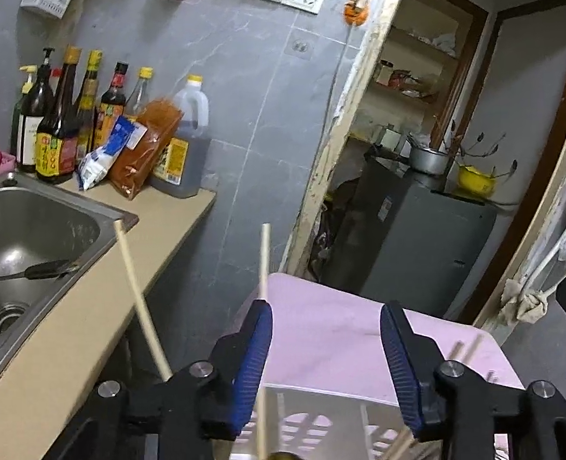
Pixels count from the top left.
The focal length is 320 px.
Q: What's the as-the-crow-flies distance from the pink cloth near <332, 333> to the beige counter near <72, 364>? (in inches) A rough figure will do.
A: ~13in
Q: So how far is the grey cabinet near <415, 249> from the steel sink near <88, 224>? (in inches) A rough figure will do.
A: ~44in
Q: What's the range from the camera to the steel sink near <88, 224>? (in inches) A rough figure will do.
A: ~19in
